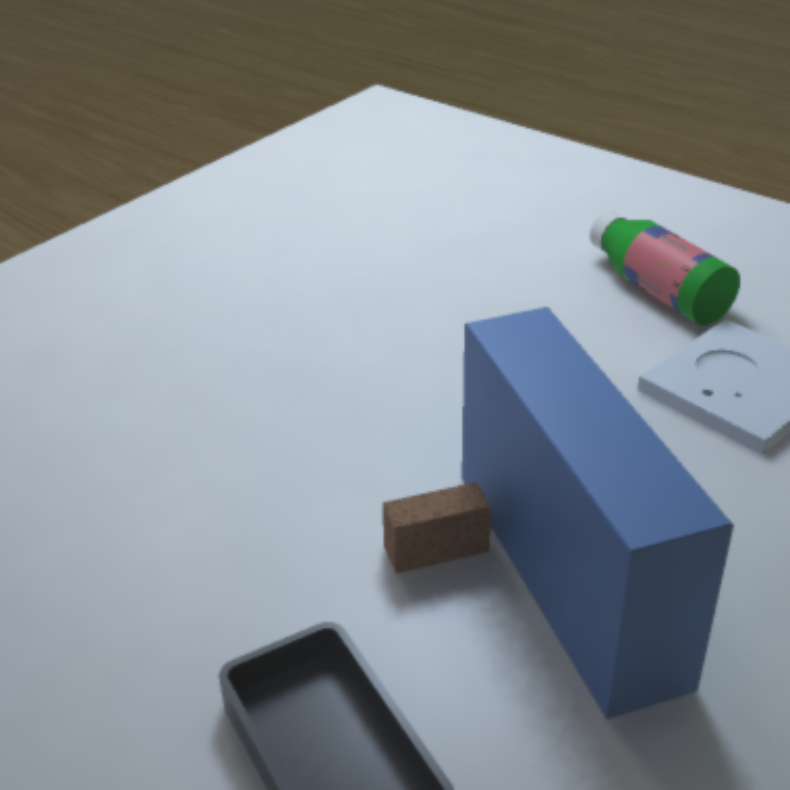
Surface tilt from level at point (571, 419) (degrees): 0
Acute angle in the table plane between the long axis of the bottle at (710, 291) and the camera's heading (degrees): 31
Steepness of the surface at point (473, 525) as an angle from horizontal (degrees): 90
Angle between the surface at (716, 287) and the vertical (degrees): 1
